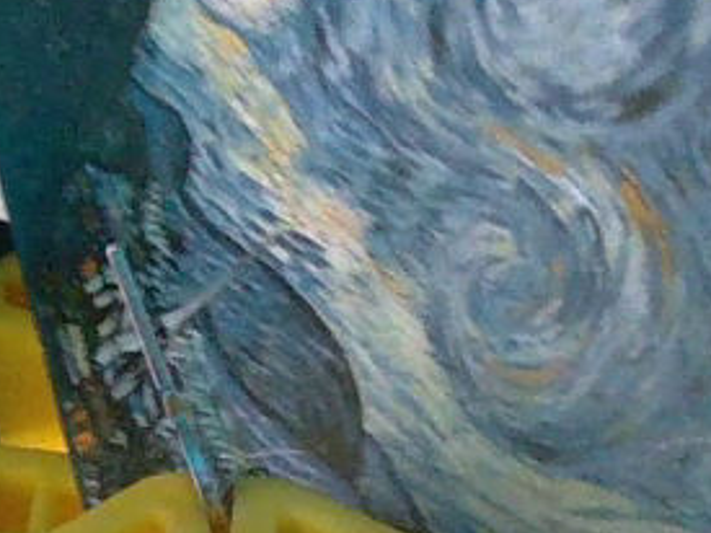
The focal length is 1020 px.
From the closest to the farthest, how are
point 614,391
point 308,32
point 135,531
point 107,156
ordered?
point 135,531 → point 614,391 → point 308,32 → point 107,156

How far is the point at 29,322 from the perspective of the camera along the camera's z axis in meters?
0.17

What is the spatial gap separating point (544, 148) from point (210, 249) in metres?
0.05

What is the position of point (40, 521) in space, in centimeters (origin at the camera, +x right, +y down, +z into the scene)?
(-4.8, 3.9, 15.3)

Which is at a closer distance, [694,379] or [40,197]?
[694,379]

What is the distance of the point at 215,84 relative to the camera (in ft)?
0.45

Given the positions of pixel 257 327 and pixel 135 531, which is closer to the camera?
pixel 135 531

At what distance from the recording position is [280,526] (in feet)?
0.28

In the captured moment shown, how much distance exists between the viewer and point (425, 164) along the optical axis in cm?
11.8

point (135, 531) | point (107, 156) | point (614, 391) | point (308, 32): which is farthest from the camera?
point (107, 156)

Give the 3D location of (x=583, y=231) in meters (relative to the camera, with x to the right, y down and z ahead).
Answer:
(0.023, -0.004, 0.107)

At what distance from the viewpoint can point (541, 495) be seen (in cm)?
10.7

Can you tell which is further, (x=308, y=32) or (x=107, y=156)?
(x=107, y=156)

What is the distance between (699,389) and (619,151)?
0.02 meters

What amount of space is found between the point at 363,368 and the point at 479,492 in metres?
0.02

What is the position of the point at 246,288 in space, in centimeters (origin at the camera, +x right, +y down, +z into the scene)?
(-1.4, 0.3, 13.1)

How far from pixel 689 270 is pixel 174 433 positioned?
0.07m

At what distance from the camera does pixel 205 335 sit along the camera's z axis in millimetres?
134

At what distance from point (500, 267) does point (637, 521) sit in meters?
0.03

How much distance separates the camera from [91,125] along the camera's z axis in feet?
0.50

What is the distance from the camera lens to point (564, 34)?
108 millimetres

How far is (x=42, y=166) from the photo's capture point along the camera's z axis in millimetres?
159

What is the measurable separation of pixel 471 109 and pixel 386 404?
0.03m
